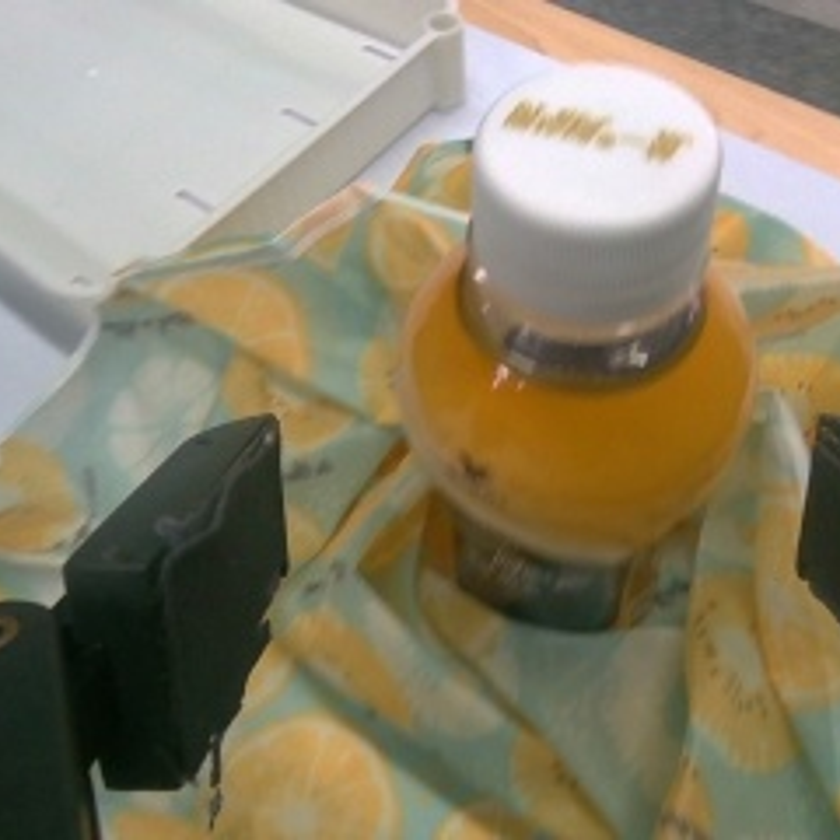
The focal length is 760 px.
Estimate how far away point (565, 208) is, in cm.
8.5
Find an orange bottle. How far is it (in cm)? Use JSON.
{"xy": [575, 372], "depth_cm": 10.7}
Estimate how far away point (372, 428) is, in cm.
22.0
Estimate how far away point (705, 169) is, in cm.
8.7
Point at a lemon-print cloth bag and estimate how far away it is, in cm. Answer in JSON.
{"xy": [439, 722], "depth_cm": 17.5}
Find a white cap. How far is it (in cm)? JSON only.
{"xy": [596, 145], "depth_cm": 8.9}
